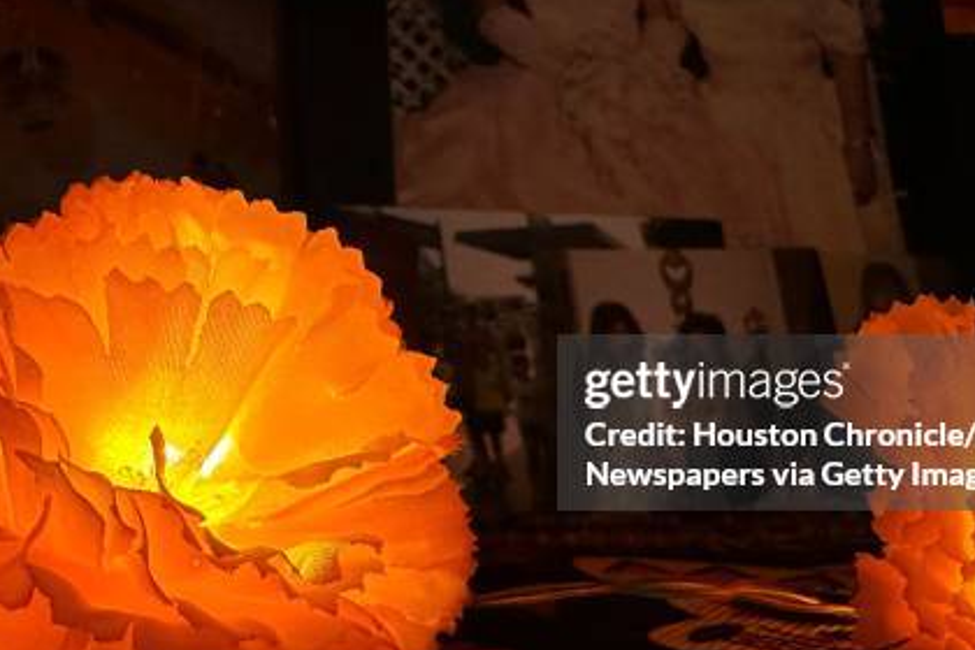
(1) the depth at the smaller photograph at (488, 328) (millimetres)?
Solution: 489 mm
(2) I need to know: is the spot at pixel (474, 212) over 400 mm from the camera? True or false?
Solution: true
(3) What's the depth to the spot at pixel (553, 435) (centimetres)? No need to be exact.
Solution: 48 cm
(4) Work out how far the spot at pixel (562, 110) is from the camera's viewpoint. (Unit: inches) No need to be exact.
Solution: 21 in
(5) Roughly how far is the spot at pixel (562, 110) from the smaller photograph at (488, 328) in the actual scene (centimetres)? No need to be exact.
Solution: 8 cm
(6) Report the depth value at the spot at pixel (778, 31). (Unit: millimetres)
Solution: 544 mm
